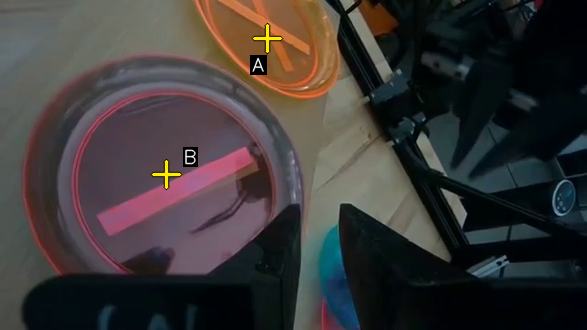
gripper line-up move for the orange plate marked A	Left 37 millimetres; up 74 millimetres
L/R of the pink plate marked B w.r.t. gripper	Left
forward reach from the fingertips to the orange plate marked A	195 millimetres
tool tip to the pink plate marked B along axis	61 millimetres
